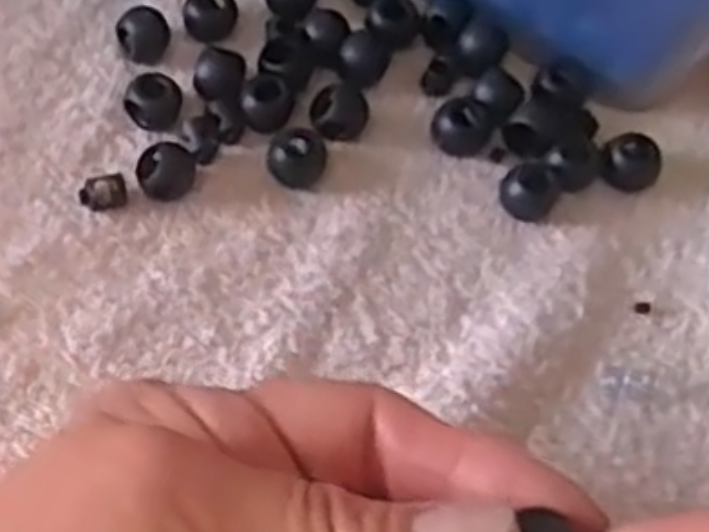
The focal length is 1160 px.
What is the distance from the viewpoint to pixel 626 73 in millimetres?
334

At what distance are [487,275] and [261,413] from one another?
108 millimetres

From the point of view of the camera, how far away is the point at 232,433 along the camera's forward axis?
21.9 cm

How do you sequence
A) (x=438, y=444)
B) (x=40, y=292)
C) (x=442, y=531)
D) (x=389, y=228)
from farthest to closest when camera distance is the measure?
(x=389, y=228) > (x=40, y=292) > (x=438, y=444) > (x=442, y=531)

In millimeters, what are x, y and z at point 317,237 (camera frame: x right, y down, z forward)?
(-10, -7, 310)

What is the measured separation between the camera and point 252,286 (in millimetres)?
300

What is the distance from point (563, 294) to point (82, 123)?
13.5cm

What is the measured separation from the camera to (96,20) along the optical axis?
0.329 metres

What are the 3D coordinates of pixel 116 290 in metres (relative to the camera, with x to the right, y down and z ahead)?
(-0.060, 0.006, 0.291)

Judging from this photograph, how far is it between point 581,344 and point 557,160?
0.170 ft

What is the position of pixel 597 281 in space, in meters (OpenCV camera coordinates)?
(0.062, 0.004, 0.318)

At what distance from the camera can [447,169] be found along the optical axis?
0.329 meters

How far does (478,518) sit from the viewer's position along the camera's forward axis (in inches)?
7.85

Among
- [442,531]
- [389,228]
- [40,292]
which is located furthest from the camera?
[389,228]

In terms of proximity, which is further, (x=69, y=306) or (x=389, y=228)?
(x=389, y=228)

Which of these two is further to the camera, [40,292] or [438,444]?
[40,292]

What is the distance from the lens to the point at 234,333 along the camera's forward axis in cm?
29.3

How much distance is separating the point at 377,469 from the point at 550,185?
0.122 meters

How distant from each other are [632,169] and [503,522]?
15.9 centimetres

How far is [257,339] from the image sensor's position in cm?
29.3

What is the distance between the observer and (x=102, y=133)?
0.312 meters

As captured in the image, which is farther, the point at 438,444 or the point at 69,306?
the point at 69,306
